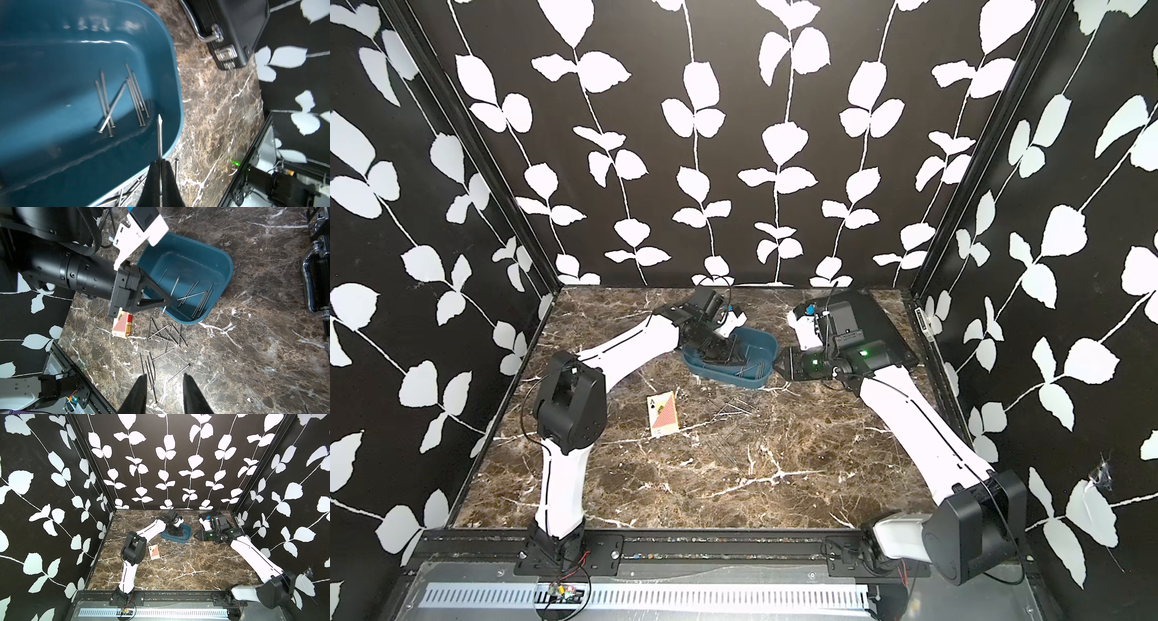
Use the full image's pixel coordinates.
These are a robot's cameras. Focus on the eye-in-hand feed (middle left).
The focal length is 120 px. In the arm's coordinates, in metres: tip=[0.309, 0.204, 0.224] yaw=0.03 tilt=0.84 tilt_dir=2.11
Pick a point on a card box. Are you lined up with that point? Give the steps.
Card box: at (123, 324)
Going straight down, the gripper lands at: (206, 357)
Error right in the image ≈ -0.255 m
Error up in the image ≈ 0.087 m
Image right, in the arm's axes = (cos(yaw), sin(yaw)) = (cos(0.03), sin(0.03)) = (1.000, 0.030)
Image up, in the arm's axes = (-sin(yaw), cos(yaw)) = (-0.030, 1.000)
Move = error right * image right + error up * image up = -0.255 * (1.000, 0.030) + 0.087 * (-0.030, 1.000) = (-0.258, 0.079) m
Goal = tip + move = (0.309, 0.204) + (-0.258, 0.079) = (0.051, 0.283) m
Length of the move = sqrt((-0.258)^2 + 0.079^2) = 0.270 m
Lined up (within 0.02 m)? 0.270 >= 0.02, so no
